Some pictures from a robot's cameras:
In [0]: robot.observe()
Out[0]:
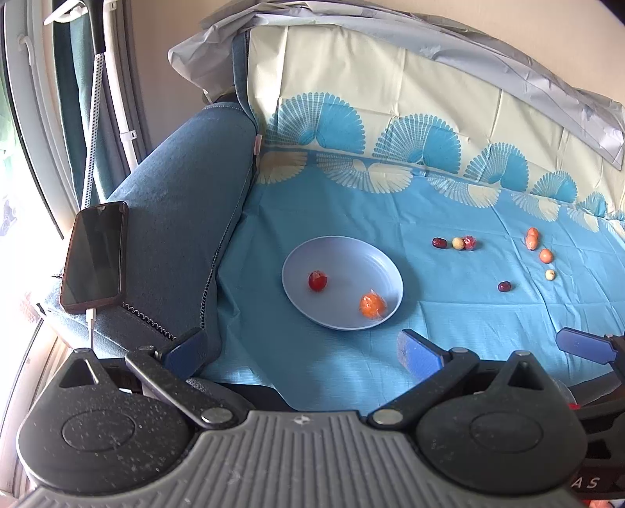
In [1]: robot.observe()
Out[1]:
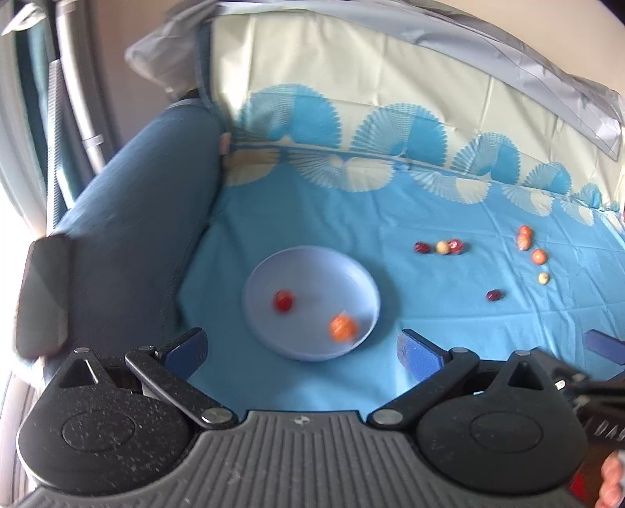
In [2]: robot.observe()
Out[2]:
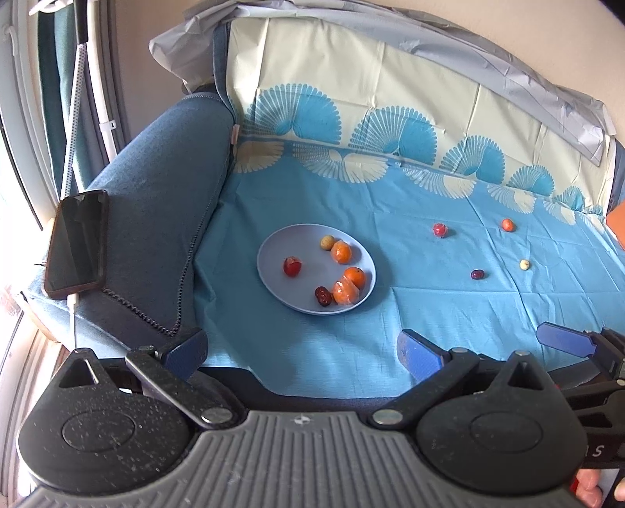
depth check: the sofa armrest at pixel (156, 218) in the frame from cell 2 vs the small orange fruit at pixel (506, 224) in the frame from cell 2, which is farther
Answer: The small orange fruit is further.
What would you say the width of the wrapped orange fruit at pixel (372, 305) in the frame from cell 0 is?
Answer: Around 4 cm, I'd say.
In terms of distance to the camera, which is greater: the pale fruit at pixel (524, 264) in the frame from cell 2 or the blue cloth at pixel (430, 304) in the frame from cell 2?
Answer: Looks like the pale fruit.
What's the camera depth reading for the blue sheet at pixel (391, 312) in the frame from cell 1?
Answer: It's roughly 44 cm from the lens.
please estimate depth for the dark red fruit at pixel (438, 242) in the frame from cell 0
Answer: Looks like 56 cm.
